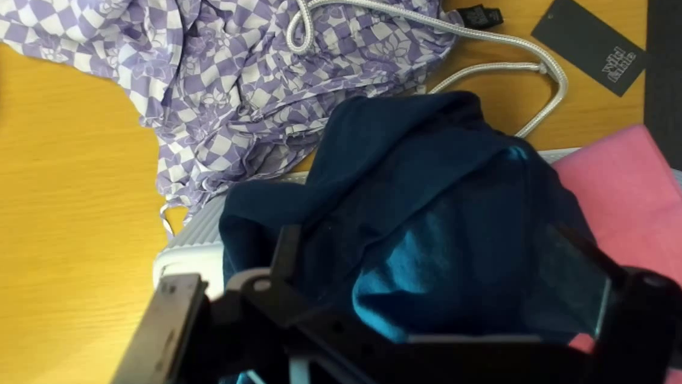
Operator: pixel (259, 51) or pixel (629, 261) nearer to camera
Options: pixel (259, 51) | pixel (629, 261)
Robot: pixel (629, 261)
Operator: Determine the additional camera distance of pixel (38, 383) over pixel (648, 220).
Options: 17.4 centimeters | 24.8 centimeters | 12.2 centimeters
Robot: 24.8 centimeters
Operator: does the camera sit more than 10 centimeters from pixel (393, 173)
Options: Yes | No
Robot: Yes
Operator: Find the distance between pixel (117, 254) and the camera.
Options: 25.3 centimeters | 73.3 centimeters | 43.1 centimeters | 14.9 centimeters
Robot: 43.1 centimeters
